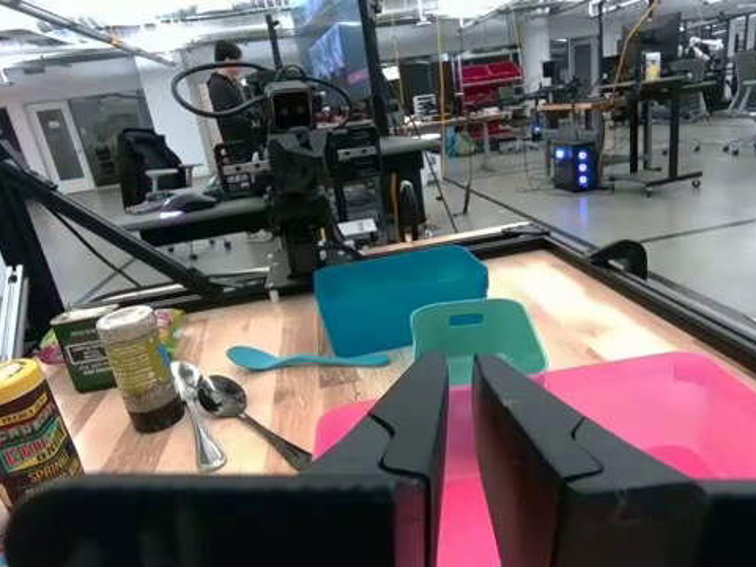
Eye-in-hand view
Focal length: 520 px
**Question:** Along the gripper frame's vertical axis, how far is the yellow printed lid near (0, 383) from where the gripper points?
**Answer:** Down by 11.8 centimeters.

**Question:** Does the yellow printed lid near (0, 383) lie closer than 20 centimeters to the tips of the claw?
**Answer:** No.

